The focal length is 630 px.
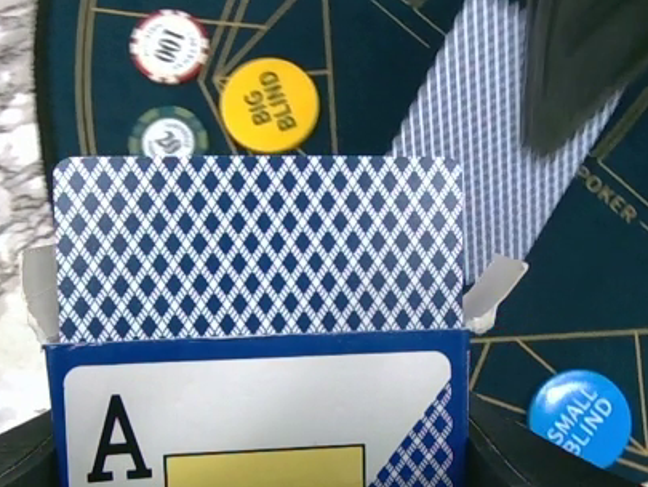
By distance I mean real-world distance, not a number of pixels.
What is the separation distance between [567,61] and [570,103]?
13 millimetres

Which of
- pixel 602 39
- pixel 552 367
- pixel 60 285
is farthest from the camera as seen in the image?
pixel 552 367

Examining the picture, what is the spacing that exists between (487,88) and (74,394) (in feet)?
0.587

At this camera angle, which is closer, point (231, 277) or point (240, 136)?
point (231, 277)

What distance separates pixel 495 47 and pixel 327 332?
0.158 meters

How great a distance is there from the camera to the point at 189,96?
1.098 feet

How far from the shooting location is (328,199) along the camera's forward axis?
98 mm

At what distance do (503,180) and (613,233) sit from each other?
0.430 ft

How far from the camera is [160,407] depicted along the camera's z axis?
0.091m

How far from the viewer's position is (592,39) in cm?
20.7

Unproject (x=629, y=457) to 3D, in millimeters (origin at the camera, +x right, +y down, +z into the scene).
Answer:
(152, 106, 305)

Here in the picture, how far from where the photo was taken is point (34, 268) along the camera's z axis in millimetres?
96

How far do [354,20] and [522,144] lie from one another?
157 millimetres

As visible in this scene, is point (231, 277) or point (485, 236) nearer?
point (231, 277)

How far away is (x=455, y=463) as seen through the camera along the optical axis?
0.315 feet

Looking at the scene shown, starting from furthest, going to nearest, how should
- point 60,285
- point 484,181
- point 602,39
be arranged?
point 484,181 > point 602,39 > point 60,285

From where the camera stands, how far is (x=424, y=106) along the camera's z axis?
0.749 ft

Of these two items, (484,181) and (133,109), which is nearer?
(484,181)

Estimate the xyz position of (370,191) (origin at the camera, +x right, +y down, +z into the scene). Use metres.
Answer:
(0.007, -0.008, 0.098)

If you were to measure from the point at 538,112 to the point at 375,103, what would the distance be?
13.2 cm

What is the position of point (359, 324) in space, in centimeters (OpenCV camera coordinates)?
(0.5, 1.2, 9.6)

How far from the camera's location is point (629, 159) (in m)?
0.333

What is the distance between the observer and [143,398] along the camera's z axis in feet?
0.297
